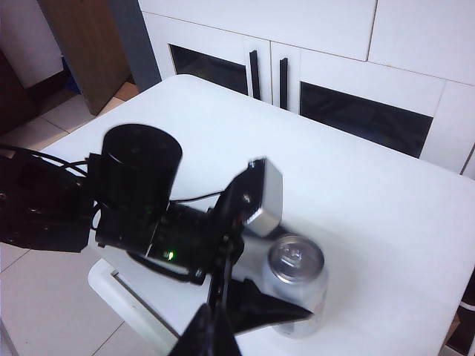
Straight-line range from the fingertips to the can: 0.23 m.
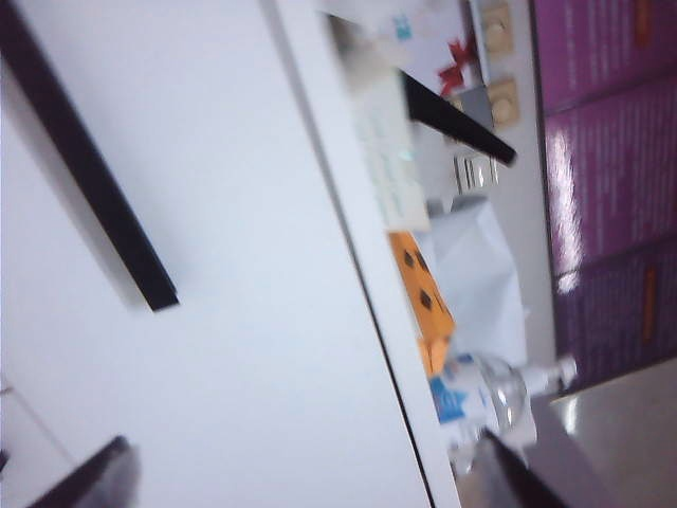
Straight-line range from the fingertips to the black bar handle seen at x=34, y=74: 0.18 m.
